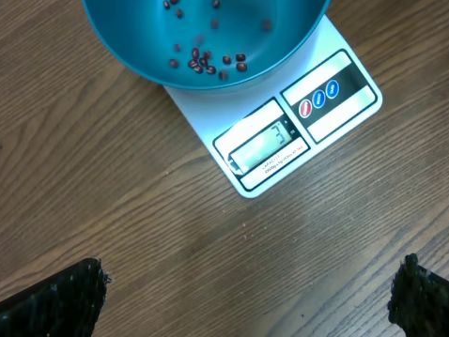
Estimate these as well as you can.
[request] What's the forward offset of the blue bowl @ (141, 28) from the fingertips along the tool axis, in centimeters? Answer in a sentence.
[reply] Along the gripper's pointing direction, the blue bowl @ (141, 28) lies ahead of the fingertips by 19.9 cm.
[request] Estimate how much forward motion is left before the fingertips draw even with the white scale @ (268, 121). [centimeters] Answer in a sentence.
[reply] The gripper's remaining advance to be level with the white scale @ (268, 121) is 18.5 cm.
[request] Do you need to move left to be aligned with the white scale @ (268, 121)? True or false?
[reply] false
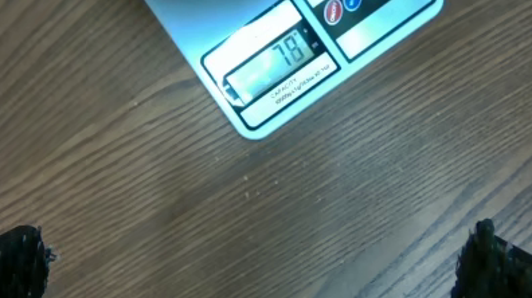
[request] What's the forward offset of the display @ (289, 54) from the fingertips along the tool axis, in centimeters? Answer in a sentence.
[reply] Along the gripper's pointing direction, the display @ (289, 54) lies ahead of the fingertips by 18.1 cm.
[request] Do you need to move left to be aligned with the display @ (289, 54)? True or false?
[reply] false
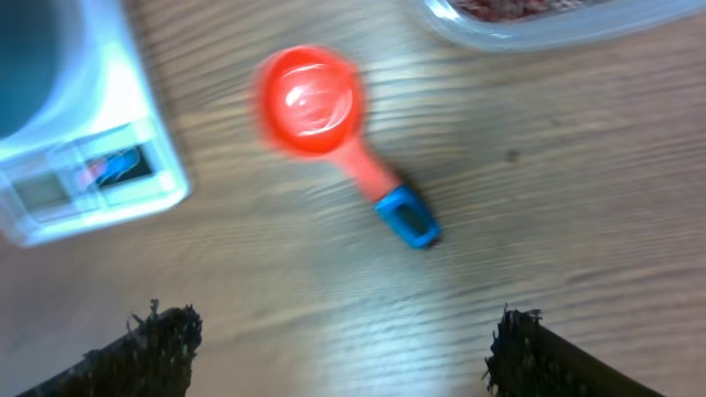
[request] What's the forward offset of the scoop @ (310, 106) from the fingertips along the tool axis, in centimeters? Answer in a sentence.
[reply] Along the gripper's pointing direction, the scoop @ (310, 106) lies ahead of the fingertips by 15.4 cm.
[request] Do you need to move left to be aligned with the scale @ (92, 171)? True or false?
[reply] true
